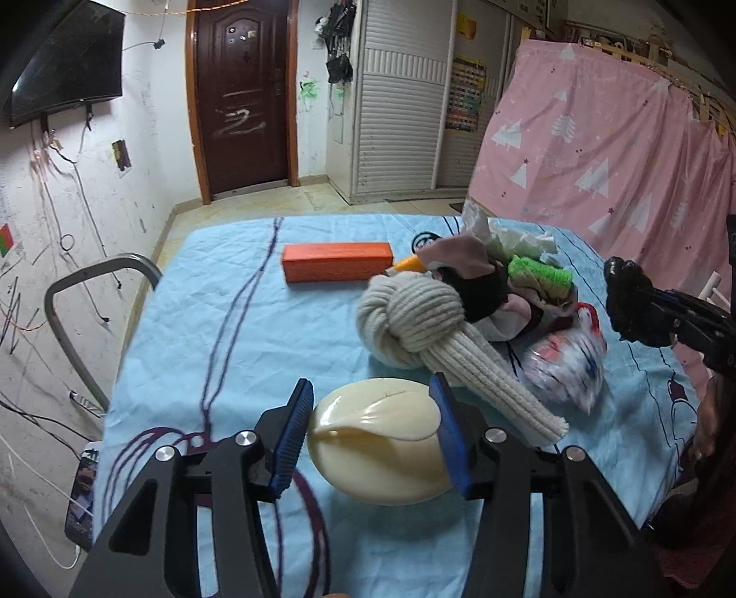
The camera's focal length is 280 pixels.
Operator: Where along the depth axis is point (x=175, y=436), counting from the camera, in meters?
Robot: The estimated depth of point (x=175, y=436) from the camera is 0.127 meters.
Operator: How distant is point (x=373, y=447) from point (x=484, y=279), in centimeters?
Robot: Taking depth into account, point (x=484, y=279) and point (x=373, y=447) are 13.2 centimeters apart.
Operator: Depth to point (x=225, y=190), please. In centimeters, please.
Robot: Point (x=225, y=190) appears at a camera distance of 212.6 centimeters.
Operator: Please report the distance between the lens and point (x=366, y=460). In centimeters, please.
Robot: Point (x=366, y=460) has a depth from the camera of 10.1 centimeters.
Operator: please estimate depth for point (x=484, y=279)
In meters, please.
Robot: Point (x=484, y=279) has a depth from the camera of 0.180 meters.
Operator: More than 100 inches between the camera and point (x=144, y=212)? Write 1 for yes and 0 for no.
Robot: 0
